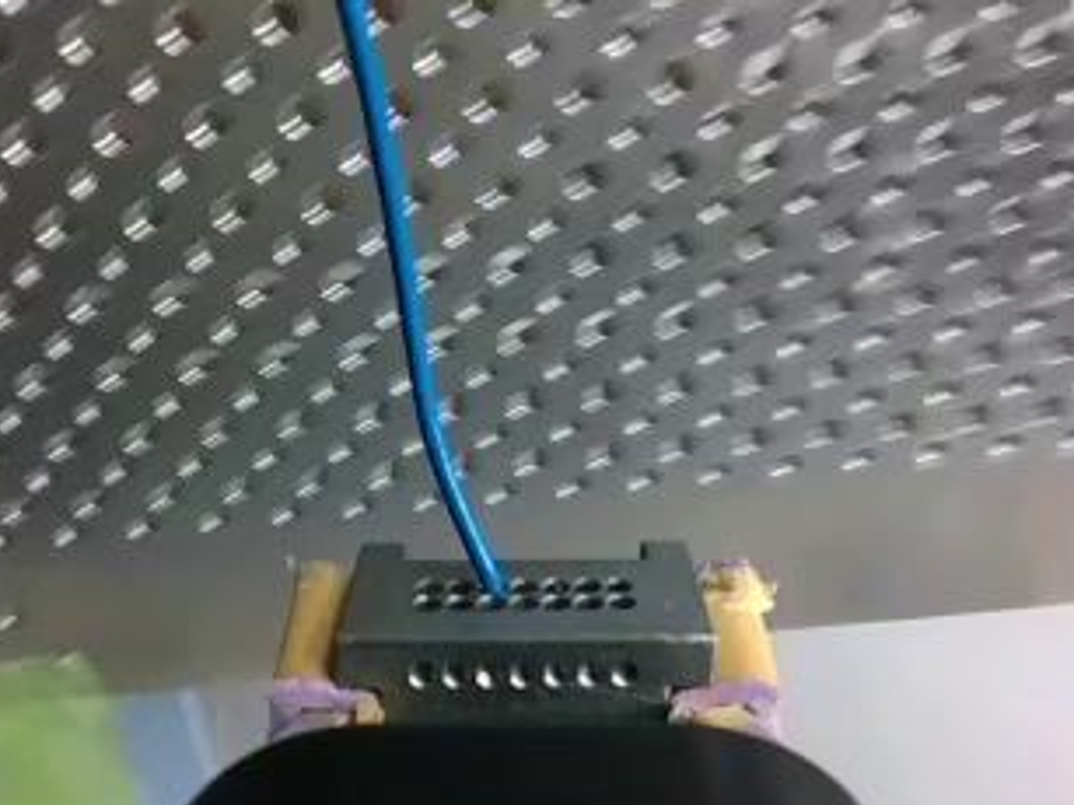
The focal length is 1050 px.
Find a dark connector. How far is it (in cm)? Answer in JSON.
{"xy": [512, 631], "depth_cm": 10.2}
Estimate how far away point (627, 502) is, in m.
0.296
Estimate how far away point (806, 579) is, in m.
0.319
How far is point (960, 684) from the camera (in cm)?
35.3
